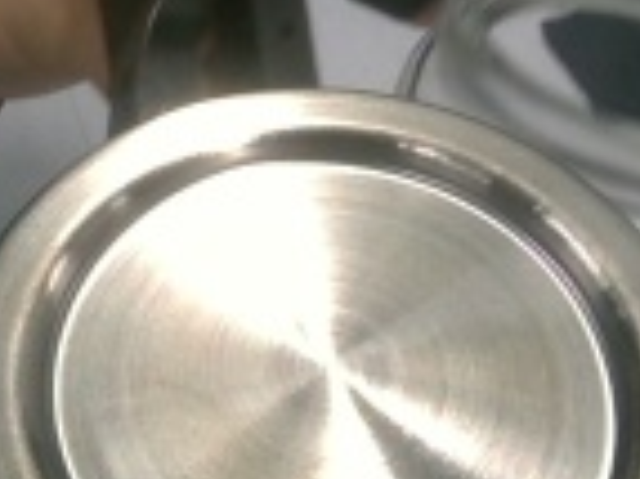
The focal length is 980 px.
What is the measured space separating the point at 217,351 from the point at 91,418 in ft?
0.039

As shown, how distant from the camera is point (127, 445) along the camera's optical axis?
0.078 m

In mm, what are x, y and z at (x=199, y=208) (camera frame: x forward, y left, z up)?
(89, 11, 3)

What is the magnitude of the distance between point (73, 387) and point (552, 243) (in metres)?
0.044

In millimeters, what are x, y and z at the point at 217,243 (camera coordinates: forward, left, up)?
(88, 9, 0)

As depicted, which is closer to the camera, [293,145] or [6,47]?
[293,145]

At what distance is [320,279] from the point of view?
87mm

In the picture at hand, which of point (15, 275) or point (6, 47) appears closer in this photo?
point (15, 275)

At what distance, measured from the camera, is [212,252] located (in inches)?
3.43

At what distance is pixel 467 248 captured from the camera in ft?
0.294

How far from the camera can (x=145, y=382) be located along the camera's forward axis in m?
0.081

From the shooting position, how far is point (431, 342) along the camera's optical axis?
0.277 ft

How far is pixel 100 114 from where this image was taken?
39.2 centimetres

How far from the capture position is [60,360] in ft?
0.267

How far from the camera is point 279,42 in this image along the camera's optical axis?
16.0cm

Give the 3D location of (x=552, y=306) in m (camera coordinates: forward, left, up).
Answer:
(0.087, -0.020, -0.006)

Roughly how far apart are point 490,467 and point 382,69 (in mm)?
346
